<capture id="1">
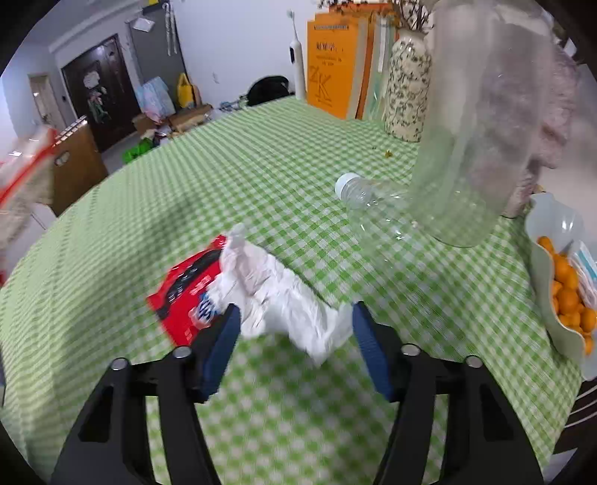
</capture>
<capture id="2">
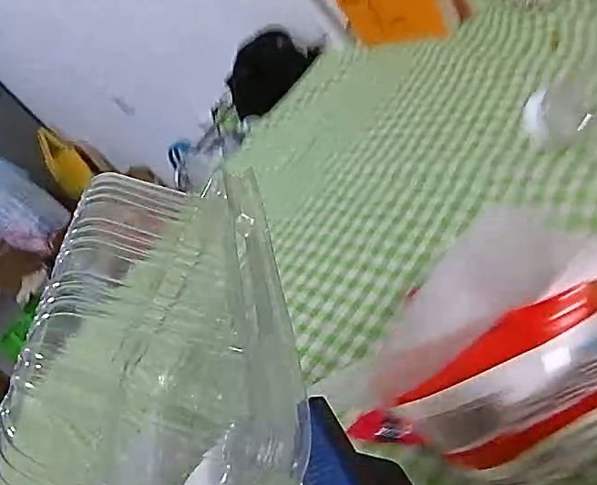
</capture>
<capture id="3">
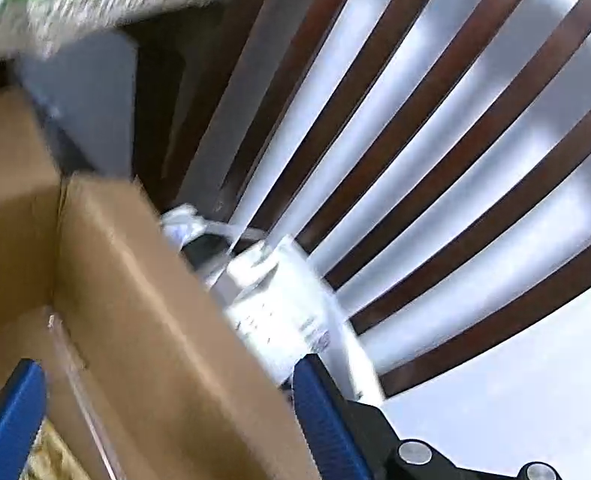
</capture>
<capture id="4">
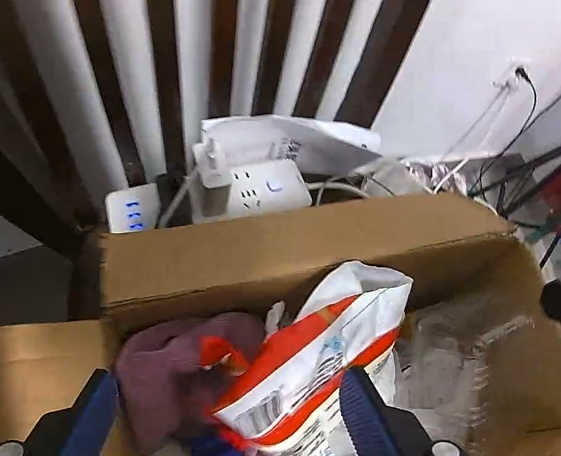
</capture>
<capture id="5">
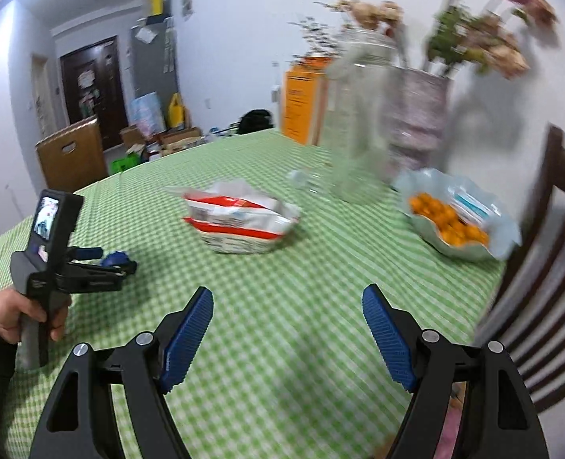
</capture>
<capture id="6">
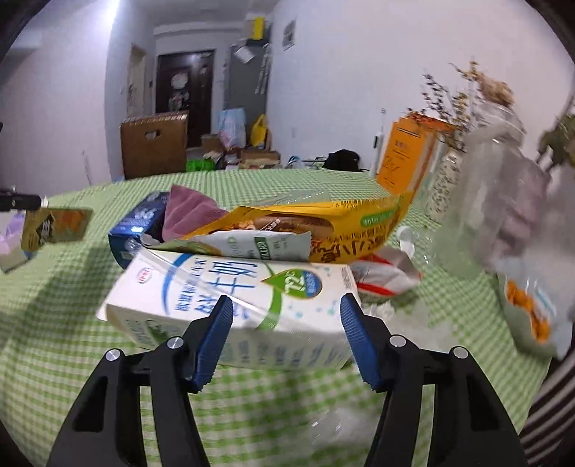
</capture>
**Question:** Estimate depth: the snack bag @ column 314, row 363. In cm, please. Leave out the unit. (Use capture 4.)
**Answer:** 17.8

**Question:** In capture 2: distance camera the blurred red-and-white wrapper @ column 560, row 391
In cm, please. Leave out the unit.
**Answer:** 15.7

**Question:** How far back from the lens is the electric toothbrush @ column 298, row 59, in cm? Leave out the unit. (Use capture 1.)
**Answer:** 39.5

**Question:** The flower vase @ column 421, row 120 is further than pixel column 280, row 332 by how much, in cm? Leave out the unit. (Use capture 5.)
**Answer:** 10.6

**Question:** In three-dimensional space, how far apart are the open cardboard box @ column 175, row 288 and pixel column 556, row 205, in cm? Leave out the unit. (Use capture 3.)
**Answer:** 29.8

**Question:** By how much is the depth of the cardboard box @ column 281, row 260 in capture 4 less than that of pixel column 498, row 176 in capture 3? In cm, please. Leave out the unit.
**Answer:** 10.9

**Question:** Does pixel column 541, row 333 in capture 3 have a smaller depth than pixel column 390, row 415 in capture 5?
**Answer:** No.

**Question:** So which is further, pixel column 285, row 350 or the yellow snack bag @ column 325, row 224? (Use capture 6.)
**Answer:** yellow snack bag @ column 325, row 224

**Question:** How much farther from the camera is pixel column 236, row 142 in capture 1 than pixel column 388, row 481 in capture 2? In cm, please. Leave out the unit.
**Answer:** 26.0

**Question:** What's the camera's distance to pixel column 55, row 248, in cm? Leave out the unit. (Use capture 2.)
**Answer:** 241.8

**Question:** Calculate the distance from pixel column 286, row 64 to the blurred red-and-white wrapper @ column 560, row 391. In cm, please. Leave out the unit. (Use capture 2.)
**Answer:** 78.9

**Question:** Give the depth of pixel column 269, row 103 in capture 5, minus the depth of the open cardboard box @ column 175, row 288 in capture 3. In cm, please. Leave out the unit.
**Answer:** 70.5

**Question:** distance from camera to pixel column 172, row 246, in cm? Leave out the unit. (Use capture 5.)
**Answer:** 33.7

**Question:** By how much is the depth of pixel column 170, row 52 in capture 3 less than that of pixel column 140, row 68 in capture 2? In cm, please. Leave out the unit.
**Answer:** 95.3

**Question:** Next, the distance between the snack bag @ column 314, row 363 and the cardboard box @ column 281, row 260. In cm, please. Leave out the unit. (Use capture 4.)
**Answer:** 6.8

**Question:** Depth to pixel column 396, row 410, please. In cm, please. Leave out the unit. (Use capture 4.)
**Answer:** 8.9

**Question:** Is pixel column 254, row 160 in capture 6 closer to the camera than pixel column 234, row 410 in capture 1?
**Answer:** No.

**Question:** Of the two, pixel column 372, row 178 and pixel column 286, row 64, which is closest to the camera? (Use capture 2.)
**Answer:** pixel column 372, row 178

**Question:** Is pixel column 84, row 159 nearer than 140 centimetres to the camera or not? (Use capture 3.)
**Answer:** Yes.

